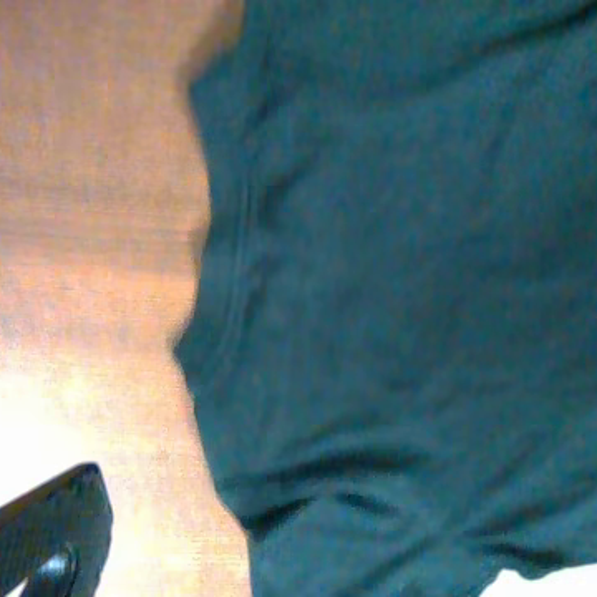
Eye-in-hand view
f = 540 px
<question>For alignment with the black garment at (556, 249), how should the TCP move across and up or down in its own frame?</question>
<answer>11.0 centimeters to the right / 4.4 centimeters down</answer>
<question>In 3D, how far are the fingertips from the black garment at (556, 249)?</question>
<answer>26.5 centimeters</answer>
